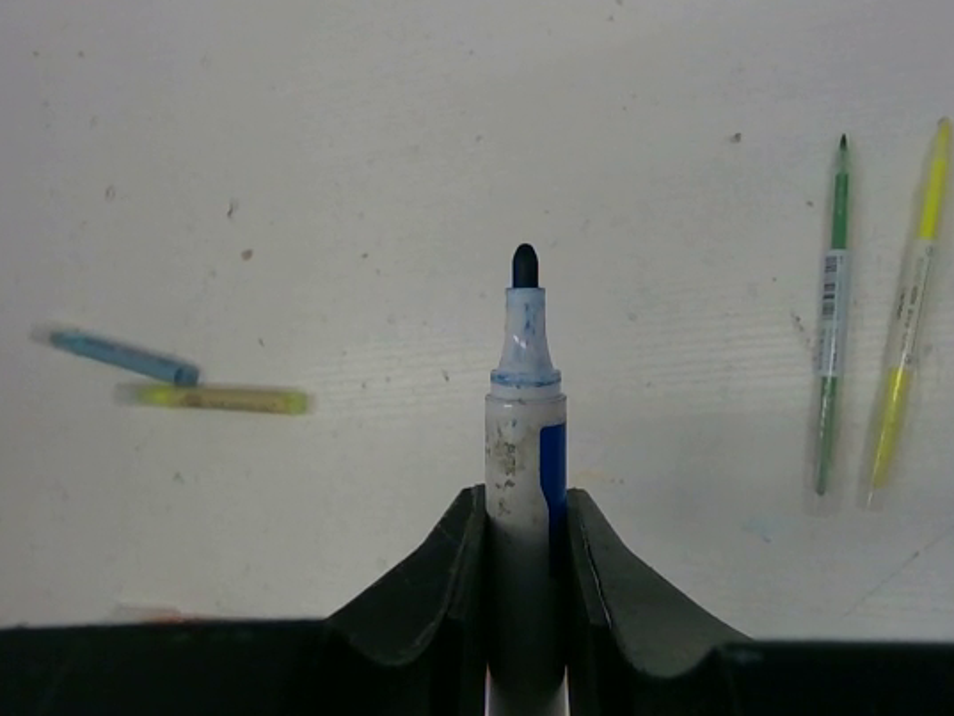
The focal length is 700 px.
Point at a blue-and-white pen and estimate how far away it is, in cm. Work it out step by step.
Position in the image: (524, 400)
Endpoints: (489, 516), (564, 516)
Apparent size = 564 − 489 = 75 px
Physical size ≈ 1.3 cm
Distance from the camera = focal length × physical size ÷ apparent size = 700 × 1.3 ÷ 75 = 12.1 cm
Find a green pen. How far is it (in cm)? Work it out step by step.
Position in the image: (835, 262)
Endpoints: (820, 494), (847, 138)
Apparent size = √((847 − 820)² + (494 − 138)²) = 357 px
Physical size ≈ 13.8 cm
Distance from the camera = focal length × physical size ÷ apparent size = 700 × 13.8 ÷ 357 = 27.1 cm
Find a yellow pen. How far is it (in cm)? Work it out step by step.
Position in the image: (919, 253)
Endpoints: (874, 509), (941, 119)
Apparent size = √((941 − 874)² + (509 − 119)²) = 396 px
Physical size ≈ 14.9 cm
Distance from the camera = focal length × physical size ÷ apparent size = 700 × 14.9 ÷ 396 = 26.3 cm
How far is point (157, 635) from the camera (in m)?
0.036
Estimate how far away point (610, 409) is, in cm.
29.7
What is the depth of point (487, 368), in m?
0.315
